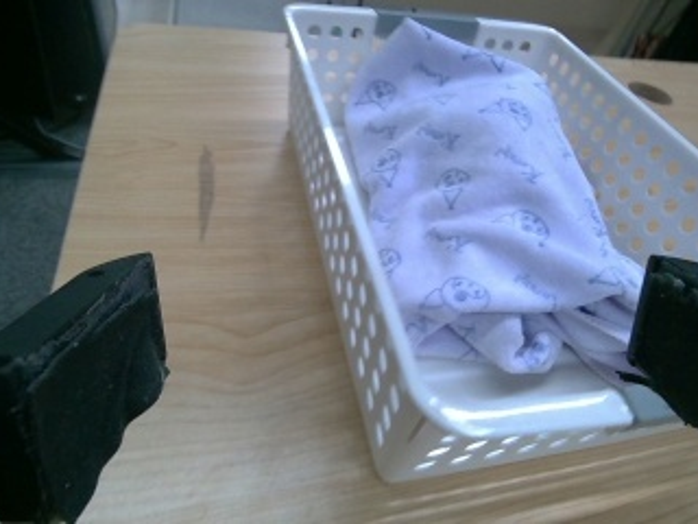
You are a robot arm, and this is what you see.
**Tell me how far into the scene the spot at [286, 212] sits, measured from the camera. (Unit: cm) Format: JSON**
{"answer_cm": 29.5}

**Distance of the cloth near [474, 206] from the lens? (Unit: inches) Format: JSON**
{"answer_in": 9.7}

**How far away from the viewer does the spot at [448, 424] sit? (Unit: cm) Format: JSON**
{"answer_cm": 12.8}

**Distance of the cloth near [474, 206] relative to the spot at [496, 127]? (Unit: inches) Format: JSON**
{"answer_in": 2.0}

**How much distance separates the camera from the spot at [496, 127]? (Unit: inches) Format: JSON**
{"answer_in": 10.3}

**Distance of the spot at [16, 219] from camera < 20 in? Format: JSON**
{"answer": false}

